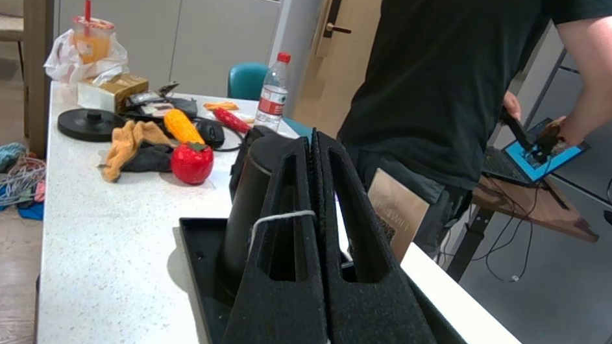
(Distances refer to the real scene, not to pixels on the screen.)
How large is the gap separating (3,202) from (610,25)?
2.238 m

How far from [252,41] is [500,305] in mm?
1694

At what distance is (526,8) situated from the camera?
2.631 feet

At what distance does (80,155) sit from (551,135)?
1050mm

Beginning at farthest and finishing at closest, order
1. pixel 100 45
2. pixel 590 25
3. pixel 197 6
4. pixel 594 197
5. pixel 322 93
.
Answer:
pixel 322 93 → pixel 197 6 → pixel 594 197 → pixel 100 45 → pixel 590 25

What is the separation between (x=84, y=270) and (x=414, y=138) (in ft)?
2.186

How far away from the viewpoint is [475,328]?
1.941ft

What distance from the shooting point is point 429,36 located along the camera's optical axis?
0.868 metres

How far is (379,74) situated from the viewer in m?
0.978

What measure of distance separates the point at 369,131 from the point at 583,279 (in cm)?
88.5

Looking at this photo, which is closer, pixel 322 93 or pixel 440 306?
pixel 440 306

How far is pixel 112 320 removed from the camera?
457 millimetres

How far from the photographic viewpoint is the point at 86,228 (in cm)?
58.5

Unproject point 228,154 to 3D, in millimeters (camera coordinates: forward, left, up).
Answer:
(926, 175, 42)

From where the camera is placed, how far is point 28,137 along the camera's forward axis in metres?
2.238

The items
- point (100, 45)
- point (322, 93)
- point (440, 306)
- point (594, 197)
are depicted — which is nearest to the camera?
point (440, 306)

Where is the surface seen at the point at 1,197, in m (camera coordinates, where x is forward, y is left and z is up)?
(1.837, 1.413, -0.119)

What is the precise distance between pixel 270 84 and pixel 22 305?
119.5 cm

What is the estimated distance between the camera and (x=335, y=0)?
7.800ft

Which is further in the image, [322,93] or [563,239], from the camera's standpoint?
[322,93]

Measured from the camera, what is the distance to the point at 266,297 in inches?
2.92

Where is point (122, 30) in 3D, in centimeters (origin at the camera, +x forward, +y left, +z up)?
(192.8, 87.8, 67.9)
